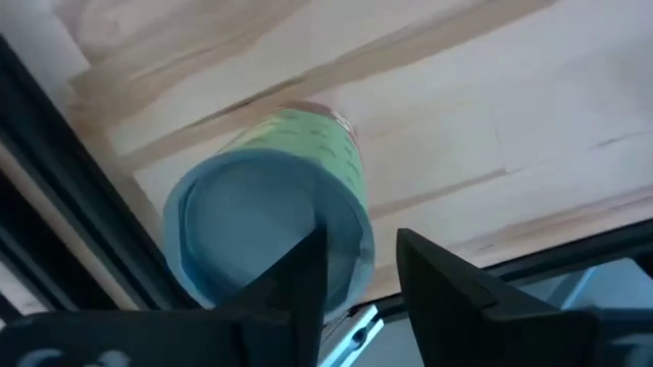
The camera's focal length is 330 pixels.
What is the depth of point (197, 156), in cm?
17.9
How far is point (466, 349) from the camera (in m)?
0.06
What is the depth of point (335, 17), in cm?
14.8
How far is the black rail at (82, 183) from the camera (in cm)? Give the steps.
True size ~ 2.9 cm
Endpoints: (54, 204), (100, 170)
Size in the image = sqrt((100 - 54)**2 + (204 - 170)**2) = 57 px
Distance = focal length * true size / size in the image = 330 * 2.9 / 57 = 16.8 cm
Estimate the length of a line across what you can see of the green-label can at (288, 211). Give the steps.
True size ~ 5.6 cm
Endpoints: (163, 211), (366, 211)
Size in the image = 366 - 163 = 203 px
